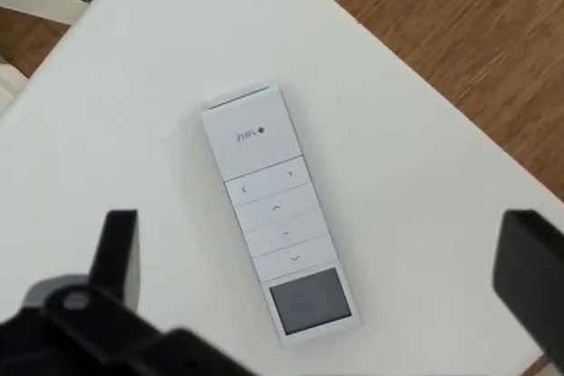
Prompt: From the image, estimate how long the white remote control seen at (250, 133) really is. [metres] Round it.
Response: I make the white remote control seen at (250, 133) about 0.13 metres.

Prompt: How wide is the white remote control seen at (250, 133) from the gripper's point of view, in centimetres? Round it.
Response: Around 4 centimetres, I'd say.

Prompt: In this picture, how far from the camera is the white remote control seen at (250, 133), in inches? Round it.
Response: Around 13 inches.

